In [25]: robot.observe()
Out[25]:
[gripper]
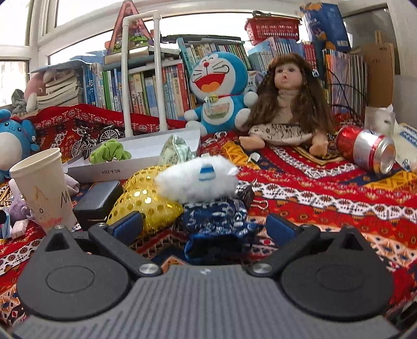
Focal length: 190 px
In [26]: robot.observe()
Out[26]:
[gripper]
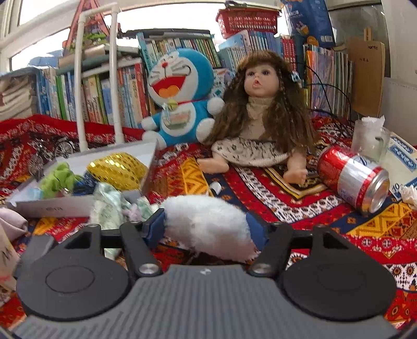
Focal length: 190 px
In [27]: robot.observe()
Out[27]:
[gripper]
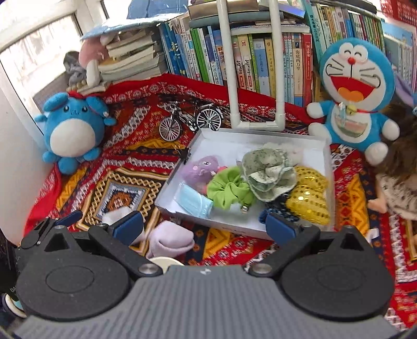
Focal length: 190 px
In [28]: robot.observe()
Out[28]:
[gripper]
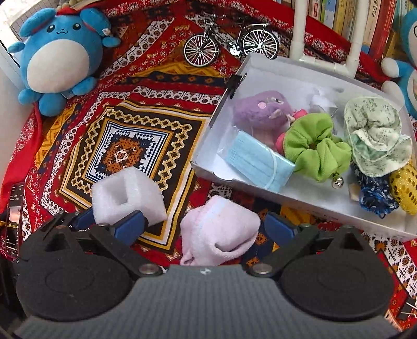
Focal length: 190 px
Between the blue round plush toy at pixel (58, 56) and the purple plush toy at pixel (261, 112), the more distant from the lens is the blue round plush toy.
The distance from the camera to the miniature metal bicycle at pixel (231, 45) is 30.5 centimeters.
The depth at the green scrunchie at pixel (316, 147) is 16.9 centimeters.
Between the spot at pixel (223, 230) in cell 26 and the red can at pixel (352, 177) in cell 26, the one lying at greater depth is the red can at pixel (352, 177) in cell 26.
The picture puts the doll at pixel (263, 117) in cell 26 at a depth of 32.6 centimeters.
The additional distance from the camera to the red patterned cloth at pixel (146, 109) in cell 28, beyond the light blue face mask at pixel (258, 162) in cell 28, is 9.6 centimeters.
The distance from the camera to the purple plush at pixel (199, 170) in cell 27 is 35.0 centimeters.
